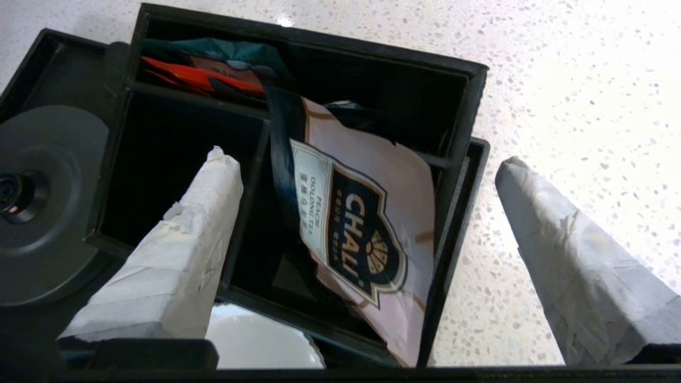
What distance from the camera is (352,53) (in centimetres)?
13.4

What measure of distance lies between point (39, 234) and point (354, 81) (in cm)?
22.1

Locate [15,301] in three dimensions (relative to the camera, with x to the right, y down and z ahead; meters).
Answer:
(-0.201, 0.067, 0.208)

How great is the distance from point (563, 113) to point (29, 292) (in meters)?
0.346

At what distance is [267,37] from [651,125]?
22.1cm

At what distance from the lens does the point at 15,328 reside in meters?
0.221

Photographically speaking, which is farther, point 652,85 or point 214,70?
point 652,85

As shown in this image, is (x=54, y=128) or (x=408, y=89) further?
(x=54, y=128)

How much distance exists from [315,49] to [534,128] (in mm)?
149

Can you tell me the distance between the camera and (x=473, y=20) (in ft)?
0.785

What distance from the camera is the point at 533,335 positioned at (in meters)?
0.180

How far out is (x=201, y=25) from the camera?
0.491ft

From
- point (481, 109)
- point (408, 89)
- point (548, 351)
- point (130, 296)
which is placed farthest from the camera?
point (481, 109)

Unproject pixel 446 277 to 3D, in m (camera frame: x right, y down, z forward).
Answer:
(0.059, 0.048, 0.195)

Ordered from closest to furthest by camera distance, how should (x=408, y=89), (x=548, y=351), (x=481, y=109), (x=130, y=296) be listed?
(x=130, y=296) → (x=408, y=89) → (x=548, y=351) → (x=481, y=109)

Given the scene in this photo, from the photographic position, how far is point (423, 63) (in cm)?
12.7

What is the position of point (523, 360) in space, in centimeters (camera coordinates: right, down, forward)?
(9.6, 9.0, 18.1)

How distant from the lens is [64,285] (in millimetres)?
212

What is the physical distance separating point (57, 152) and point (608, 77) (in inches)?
14.26

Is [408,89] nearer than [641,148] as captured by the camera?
Yes

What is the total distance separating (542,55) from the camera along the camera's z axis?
22.2 cm

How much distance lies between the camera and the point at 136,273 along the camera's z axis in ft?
0.243

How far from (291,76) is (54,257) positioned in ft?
0.623
